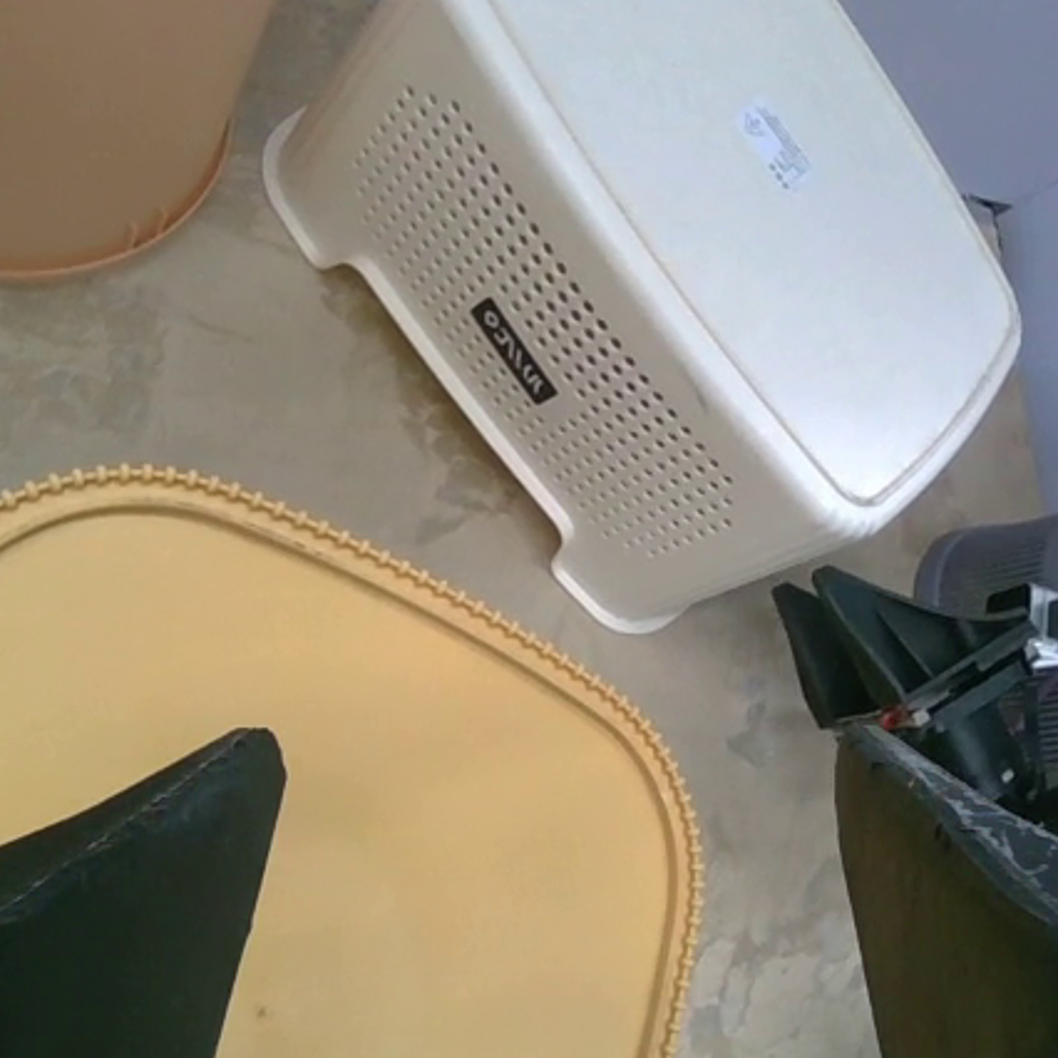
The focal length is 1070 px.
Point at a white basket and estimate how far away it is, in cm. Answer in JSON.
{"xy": [604, 160], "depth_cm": 45.8}
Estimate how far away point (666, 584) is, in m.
0.585
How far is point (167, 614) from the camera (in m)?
0.220
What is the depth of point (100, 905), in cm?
9.4
